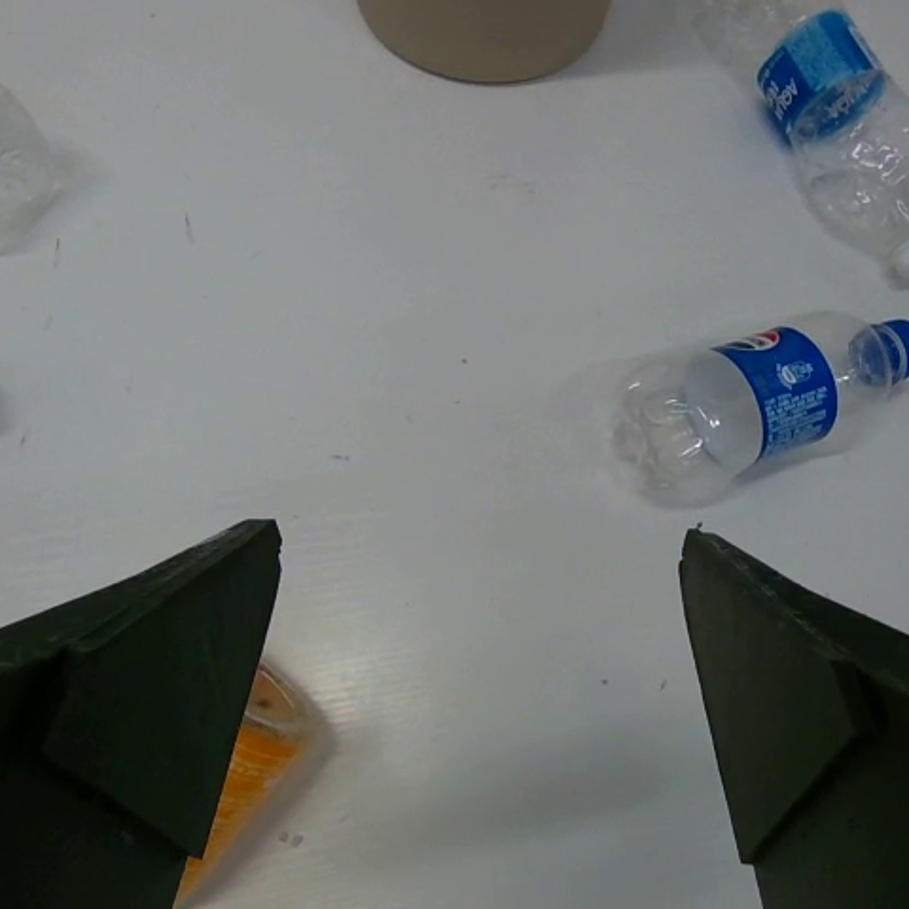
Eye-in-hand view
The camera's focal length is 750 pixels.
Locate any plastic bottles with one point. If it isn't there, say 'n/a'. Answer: (733, 400)
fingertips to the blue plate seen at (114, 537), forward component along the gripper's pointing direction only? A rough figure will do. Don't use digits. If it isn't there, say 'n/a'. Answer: n/a
